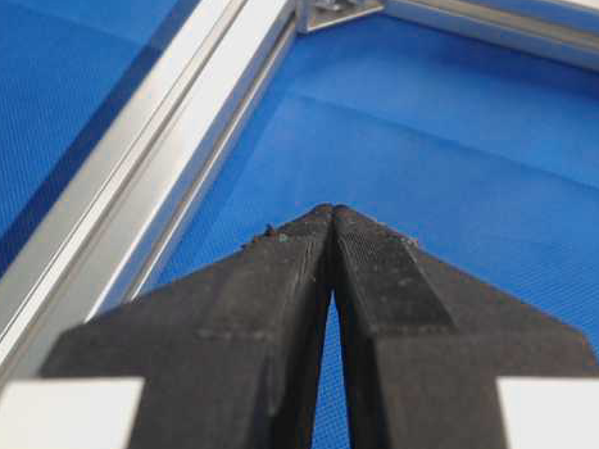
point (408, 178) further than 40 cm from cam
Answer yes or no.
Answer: no
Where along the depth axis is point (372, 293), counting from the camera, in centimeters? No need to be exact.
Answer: about 9 cm
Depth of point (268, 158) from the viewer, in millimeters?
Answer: about 293 mm
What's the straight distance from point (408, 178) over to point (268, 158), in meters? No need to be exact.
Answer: about 0.05 m
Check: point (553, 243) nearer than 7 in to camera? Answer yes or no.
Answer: no
